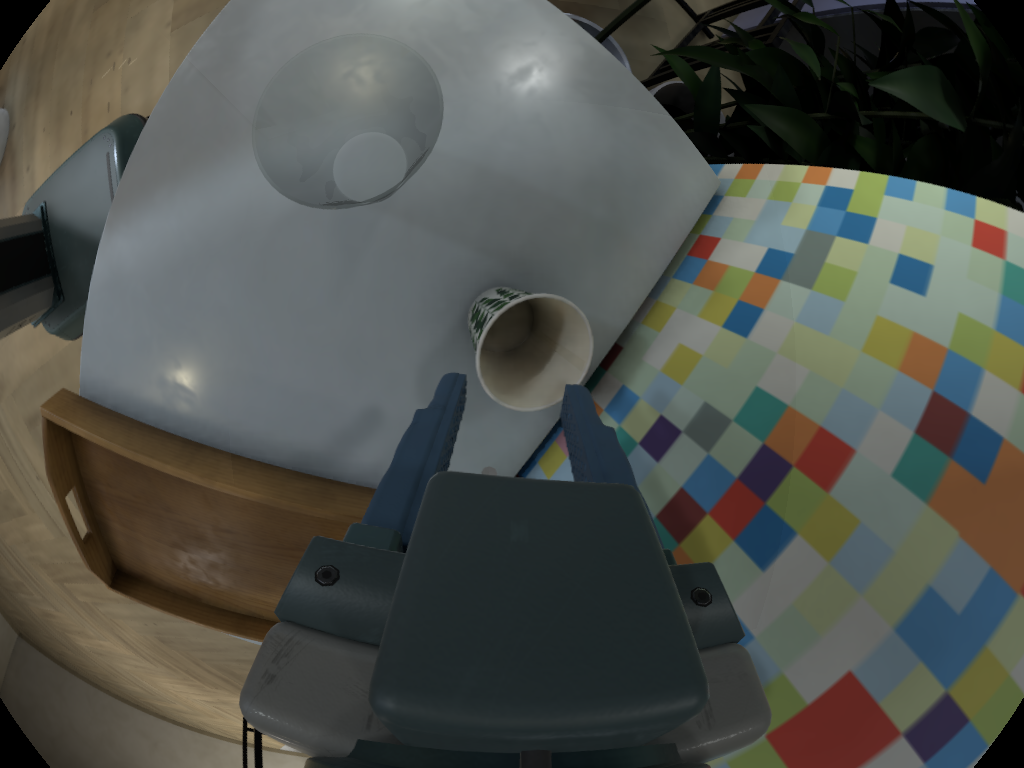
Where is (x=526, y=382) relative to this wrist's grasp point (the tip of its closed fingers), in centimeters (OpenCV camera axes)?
(0.9, -0.6, 9.0)

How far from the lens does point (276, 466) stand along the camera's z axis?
11.05 inches

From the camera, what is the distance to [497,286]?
28.0cm

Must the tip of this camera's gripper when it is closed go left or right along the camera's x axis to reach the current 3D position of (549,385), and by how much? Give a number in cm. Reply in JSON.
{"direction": "right", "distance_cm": 2.5}

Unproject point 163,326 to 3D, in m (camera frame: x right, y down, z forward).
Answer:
(-0.289, -0.048, 0.198)

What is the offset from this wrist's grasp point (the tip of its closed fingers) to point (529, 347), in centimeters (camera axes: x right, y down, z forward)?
(1.3, -3.4, 12.1)

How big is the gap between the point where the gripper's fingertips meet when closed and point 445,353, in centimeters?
13.8

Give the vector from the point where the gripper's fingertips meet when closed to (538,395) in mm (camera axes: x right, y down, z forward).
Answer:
(17, 3, 75)

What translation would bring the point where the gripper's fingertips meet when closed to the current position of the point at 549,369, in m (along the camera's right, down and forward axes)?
(0.026, -0.016, 0.091)

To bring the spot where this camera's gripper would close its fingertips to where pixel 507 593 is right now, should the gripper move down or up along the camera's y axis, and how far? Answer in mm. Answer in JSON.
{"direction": "down", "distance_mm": 16}

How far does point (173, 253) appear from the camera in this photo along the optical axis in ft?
0.592

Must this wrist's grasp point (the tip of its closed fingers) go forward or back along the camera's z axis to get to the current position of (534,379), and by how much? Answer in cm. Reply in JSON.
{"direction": "forward", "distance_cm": 9.1}

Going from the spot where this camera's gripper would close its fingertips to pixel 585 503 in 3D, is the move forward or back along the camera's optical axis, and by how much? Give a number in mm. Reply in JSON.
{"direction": "back", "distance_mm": 123}

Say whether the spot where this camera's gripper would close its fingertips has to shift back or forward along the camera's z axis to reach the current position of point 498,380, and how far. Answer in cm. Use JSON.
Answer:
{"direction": "forward", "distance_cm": 8.2}

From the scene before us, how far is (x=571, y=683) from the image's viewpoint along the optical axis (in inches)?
0.91

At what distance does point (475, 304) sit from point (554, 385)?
0.282 ft

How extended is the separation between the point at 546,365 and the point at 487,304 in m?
0.063

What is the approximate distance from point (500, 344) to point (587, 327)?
93 mm

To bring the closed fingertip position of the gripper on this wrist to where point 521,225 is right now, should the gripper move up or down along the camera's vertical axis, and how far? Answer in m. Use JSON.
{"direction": "up", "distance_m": 0.129}

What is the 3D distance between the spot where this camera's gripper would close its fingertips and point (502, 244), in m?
0.150
